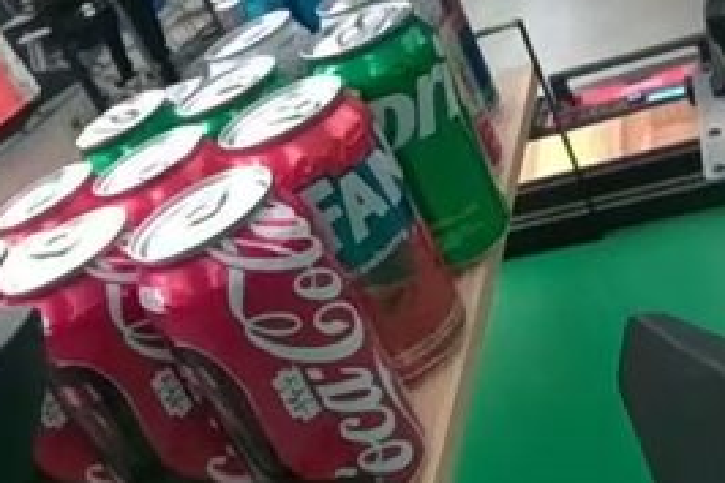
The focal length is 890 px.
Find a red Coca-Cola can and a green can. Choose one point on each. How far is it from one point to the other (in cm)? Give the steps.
Red Coca-Cola can: pixel (257, 306), depth ≈ 27.2 cm
Green can: pixel (377, 50), depth ≈ 37.6 cm
Difference across the image ≈ 10.8 cm
Depth difference = 37.6 - 27.2 = 10.4 cm
Distance = √(difference across the image² + depth difference²) = √(10.8² + 10.4²) = 15.0 cm
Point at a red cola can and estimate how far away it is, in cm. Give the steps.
Position in the image: (148, 421)
Edge pixels: (51, 230), (175, 479)
Apparent span = √((175 - 51)² + (479 - 230)²) = 278 px
Actual span ≈ 10.5 cm
Distance from the camera = focal length × actual span / apparent span = 890 × 10.5 / 278 = 33.6 cm
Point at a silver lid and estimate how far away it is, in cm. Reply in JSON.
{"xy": [58, 252], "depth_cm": 32.1}
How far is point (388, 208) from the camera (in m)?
0.338
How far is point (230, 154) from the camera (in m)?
0.338
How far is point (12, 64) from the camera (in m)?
5.554
